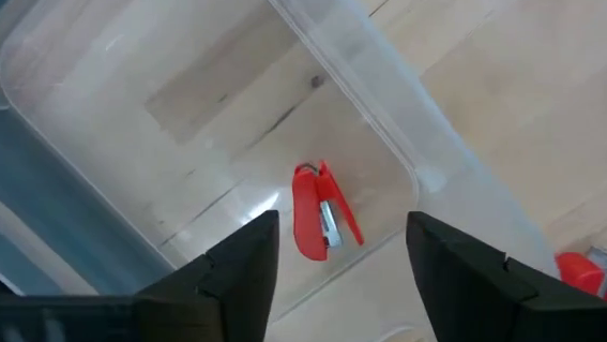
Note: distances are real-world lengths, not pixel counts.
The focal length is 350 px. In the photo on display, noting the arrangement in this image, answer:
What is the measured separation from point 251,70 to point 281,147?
0.035 metres

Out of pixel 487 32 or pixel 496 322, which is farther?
pixel 487 32

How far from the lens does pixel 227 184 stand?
6.39 inches

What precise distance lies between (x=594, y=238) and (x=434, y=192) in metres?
0.078

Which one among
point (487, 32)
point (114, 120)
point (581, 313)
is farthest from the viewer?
point (114, 120)

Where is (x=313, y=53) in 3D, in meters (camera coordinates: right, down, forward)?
(0.004, -0.049, 0.145)

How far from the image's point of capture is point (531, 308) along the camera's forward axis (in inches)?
2.14

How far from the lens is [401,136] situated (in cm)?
15.0

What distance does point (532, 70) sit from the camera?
0.457 feet

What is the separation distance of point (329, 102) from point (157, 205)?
0.311 ft

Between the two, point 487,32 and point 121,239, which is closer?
point 487,32

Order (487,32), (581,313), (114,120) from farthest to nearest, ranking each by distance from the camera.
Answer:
(114,120), (487,32), (581,313)

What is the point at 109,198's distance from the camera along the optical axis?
16.9cm

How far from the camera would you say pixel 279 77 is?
5.86 inches

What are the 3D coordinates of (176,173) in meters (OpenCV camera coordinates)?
(-0.059, 0.001, 0.163)

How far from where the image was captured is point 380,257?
165 millimetres

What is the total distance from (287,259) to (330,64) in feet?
0.305

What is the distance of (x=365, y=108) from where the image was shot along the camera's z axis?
14.9 cm

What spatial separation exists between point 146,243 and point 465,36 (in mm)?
173

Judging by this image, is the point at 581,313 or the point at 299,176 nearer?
the point at 581,313

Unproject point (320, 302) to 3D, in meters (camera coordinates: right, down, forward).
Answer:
(0.009, 0.066, 0.173)

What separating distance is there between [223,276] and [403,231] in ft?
0.373

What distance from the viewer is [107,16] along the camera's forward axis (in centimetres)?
14.8
